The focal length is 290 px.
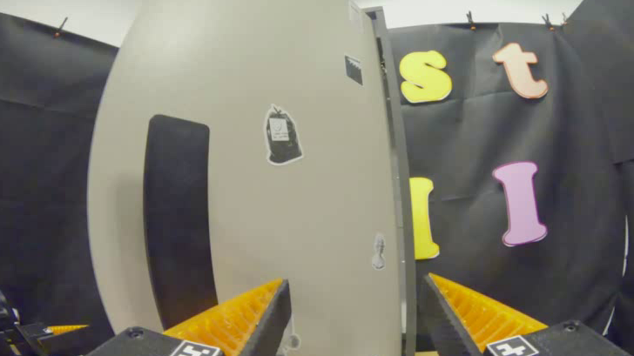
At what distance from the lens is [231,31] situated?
19.3 centimetres

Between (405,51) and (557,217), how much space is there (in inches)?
34.78

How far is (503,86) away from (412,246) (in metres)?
0.815

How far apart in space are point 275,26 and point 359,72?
0.520 ft

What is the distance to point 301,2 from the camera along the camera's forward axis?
27.7 cm

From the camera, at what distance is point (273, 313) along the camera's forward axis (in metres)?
0.115

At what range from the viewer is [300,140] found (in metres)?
0.244

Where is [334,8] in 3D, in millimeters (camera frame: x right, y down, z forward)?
(19, -282, 339)

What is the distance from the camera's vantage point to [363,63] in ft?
1.231

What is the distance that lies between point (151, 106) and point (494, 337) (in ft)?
0.686

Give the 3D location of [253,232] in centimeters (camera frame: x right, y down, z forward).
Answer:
(-4.5, 4.4, 19.1)

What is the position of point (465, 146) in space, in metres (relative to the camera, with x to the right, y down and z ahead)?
(0.482, -0.116, 0.812)

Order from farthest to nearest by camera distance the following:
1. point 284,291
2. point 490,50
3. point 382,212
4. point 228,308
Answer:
1. point 490,50
2. point 382,212
3. point 284,291
4. point 228,308

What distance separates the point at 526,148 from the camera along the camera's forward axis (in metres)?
0.711

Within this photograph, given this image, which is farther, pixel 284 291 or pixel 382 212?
pixel 382 212

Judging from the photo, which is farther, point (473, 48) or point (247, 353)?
point (473, 48)

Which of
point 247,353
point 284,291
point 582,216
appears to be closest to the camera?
point 247,353

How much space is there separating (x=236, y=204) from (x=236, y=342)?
0.112 meters

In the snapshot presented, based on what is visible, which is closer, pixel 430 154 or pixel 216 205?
pixel 216 205

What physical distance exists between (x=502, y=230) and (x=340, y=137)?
2.370ft

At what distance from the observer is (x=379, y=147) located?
1.216 ft

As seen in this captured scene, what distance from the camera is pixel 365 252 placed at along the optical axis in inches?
11.88

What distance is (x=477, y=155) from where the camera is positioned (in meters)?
0.788
